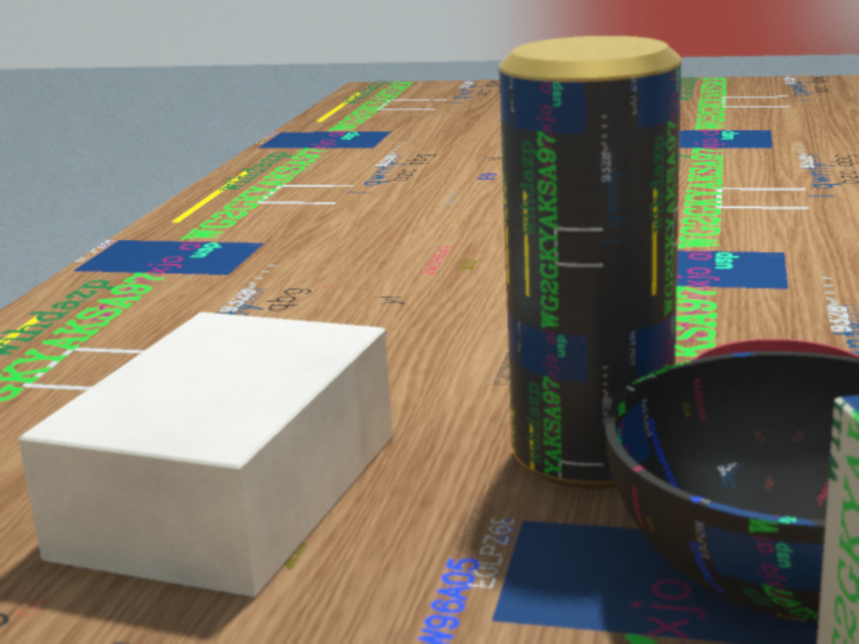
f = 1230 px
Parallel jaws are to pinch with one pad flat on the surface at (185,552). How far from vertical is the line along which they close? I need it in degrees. 90 deg
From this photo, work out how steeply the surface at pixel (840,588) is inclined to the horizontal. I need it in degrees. 90 deg
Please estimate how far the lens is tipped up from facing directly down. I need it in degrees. 69 deg
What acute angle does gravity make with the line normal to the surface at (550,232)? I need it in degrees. 90 deg
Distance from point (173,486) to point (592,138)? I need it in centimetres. 15.0 cm
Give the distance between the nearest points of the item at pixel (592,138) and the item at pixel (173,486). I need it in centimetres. 4.3 cm
